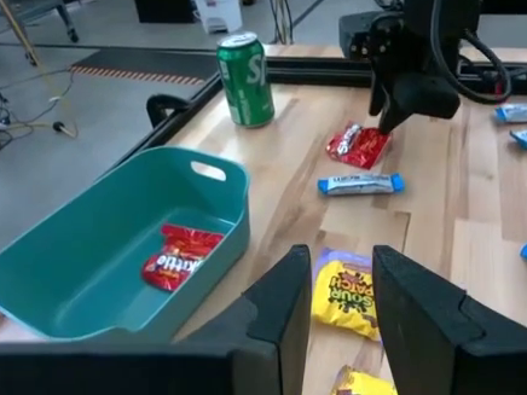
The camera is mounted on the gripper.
Query: If the camera pans steadily, which direction, right or left, makes the blue container @ column 63, row 282 drop out of view soonest?
Result: right
Query: If the blue container @ column 63, row 282 were slid sideways to the farther side edge of the photo, which edge would it reach, right or left?
Result: right
